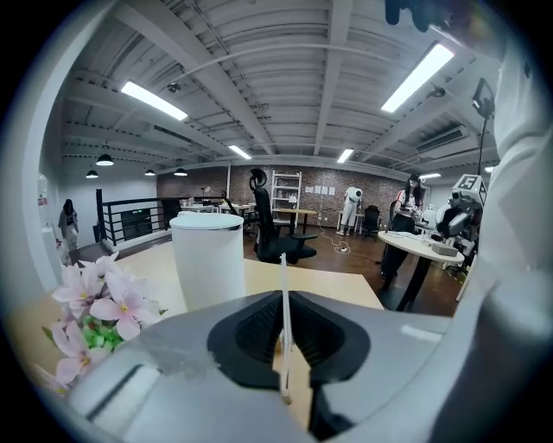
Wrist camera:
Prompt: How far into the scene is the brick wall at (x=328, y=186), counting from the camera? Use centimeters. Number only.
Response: 430

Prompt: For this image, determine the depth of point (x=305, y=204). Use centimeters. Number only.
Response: 453

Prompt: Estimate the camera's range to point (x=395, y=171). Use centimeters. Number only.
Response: 370

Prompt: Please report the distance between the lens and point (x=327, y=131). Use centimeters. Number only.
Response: 274

